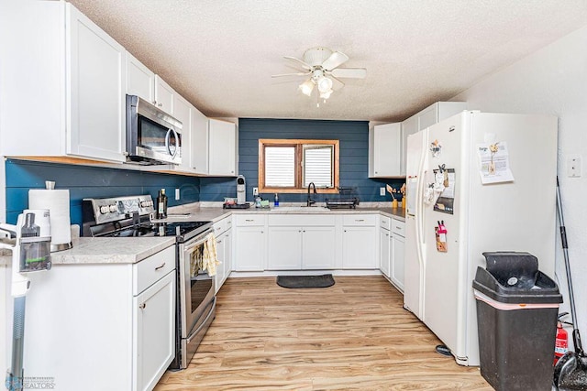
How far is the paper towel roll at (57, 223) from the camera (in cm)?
137.0
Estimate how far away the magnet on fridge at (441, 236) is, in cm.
207.2
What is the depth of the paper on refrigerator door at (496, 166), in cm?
184.1
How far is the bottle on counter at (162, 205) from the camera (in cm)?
289.6
